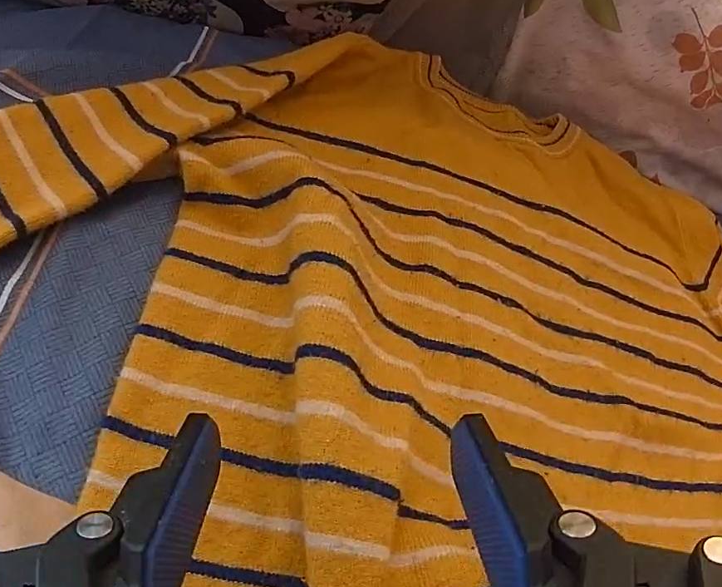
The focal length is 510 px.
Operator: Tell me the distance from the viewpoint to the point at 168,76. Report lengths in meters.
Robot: 0.286
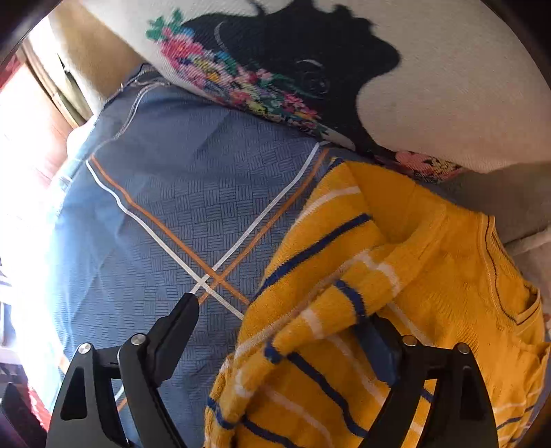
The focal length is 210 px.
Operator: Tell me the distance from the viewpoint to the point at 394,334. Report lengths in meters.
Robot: 0.073
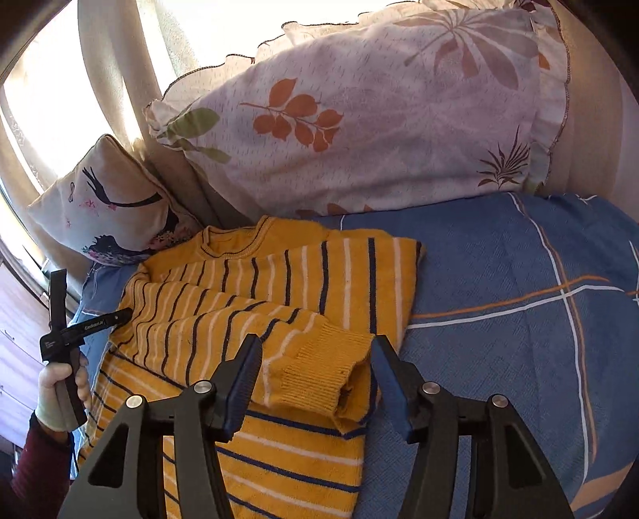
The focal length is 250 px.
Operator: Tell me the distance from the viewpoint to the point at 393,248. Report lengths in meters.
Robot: 0.188
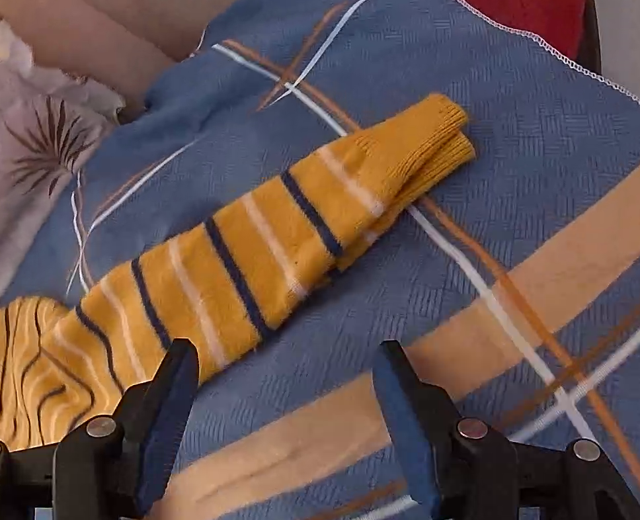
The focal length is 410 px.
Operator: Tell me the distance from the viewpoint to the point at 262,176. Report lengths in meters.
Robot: 0.193
